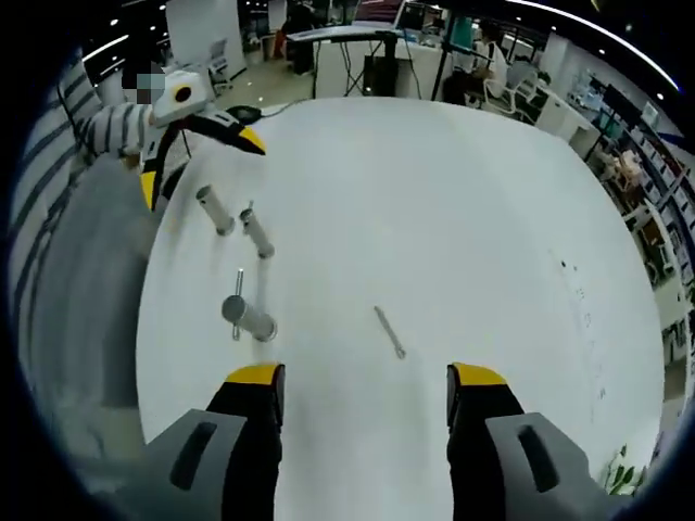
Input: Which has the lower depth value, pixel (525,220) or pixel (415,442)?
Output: pixel (415,442)
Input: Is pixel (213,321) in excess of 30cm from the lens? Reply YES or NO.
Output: NO
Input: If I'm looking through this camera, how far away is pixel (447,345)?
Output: roughly 19.2cm
